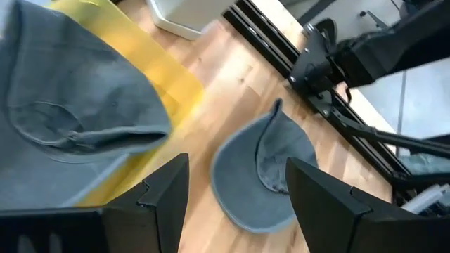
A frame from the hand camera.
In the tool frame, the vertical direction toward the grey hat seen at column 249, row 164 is down.
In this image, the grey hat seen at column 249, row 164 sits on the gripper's right.
